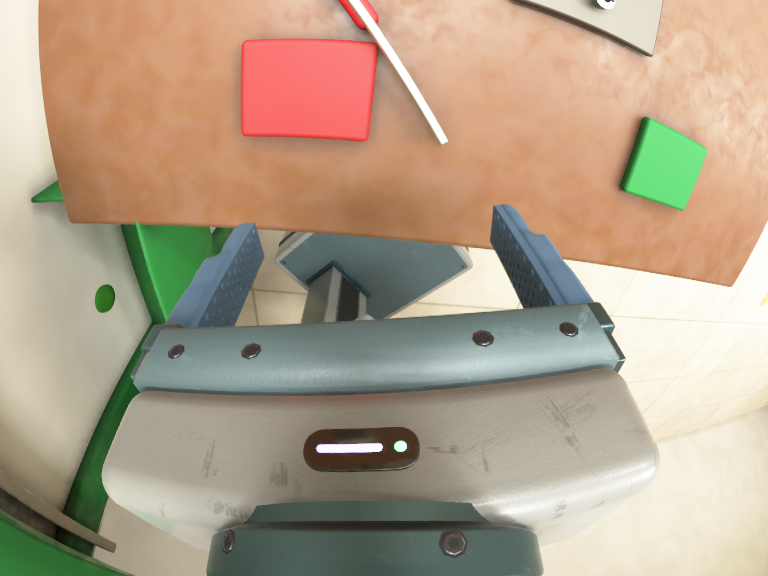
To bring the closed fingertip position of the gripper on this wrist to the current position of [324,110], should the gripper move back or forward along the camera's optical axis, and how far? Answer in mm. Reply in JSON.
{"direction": "forward", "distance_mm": 138}

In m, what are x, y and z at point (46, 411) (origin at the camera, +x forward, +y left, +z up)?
(0.377, 0.577, -0.211)

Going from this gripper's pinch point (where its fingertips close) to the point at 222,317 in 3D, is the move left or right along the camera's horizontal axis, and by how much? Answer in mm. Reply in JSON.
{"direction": "left", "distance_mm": 54}

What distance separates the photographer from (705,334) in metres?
1.782

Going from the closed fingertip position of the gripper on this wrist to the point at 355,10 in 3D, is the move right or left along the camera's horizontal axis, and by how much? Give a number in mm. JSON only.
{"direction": "left", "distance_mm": 20}

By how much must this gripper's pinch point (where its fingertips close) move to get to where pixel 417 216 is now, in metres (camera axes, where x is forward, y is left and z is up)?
(0.230, -0.042, 0.054)

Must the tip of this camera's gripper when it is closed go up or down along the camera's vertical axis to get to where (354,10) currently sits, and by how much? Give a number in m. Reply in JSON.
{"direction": "up", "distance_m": 0.211}

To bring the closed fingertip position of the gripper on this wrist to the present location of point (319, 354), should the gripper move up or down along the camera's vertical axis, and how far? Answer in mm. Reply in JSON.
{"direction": "down", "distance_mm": 41}

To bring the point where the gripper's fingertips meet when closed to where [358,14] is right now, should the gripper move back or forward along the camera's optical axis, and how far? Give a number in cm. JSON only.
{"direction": "forward", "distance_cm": 7.6}

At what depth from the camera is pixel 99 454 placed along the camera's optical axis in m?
0.482

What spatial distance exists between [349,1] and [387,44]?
0.053 metres

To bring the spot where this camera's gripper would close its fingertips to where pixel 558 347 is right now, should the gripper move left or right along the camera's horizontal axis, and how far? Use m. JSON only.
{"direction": "right", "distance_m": 0.042}

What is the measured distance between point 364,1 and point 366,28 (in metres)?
0.027

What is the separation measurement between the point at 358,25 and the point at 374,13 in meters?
0.018

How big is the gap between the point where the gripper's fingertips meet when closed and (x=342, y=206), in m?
0.233

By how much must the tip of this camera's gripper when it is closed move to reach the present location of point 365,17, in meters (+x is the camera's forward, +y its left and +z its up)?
(0.078, 0.011, 0.204)

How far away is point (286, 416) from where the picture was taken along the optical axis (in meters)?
0.059

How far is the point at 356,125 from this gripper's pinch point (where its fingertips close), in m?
0.197

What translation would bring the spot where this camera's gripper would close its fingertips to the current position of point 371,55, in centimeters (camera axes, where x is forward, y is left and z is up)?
(10.7, 0.7, 18.2)

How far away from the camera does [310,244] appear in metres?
1.042
